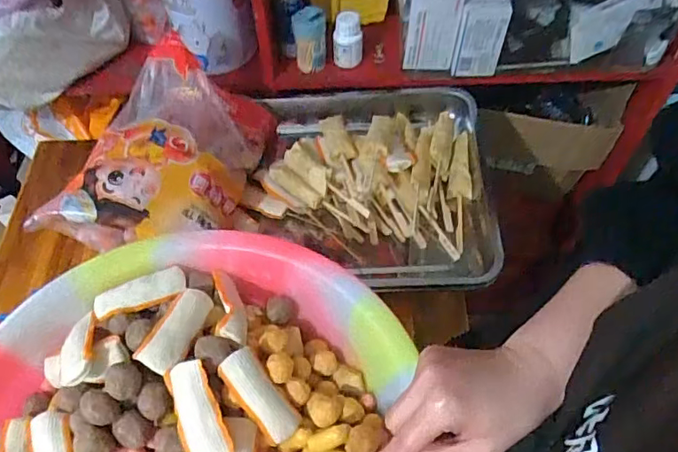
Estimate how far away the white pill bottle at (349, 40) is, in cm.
79.5
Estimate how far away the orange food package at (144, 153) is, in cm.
68.6
